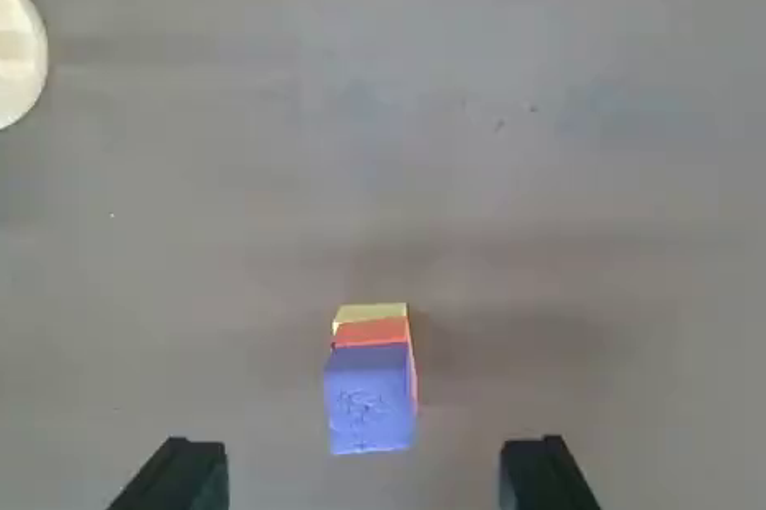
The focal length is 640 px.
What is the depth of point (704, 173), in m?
0.58
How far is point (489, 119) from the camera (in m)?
0.57
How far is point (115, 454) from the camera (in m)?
0.64
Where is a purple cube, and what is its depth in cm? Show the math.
Position in the image: (372, 412)
Endpoints: (364, 347), (374, 450)
Size in the image = sqrt((374 - 364)^2 + (450 - 347)^2) = 103 px
Physical size: about 7.2 cm
Distance from the camera = focal length * physical size / size in the image = 640 * 7.2 / 103 = 44.7 cm
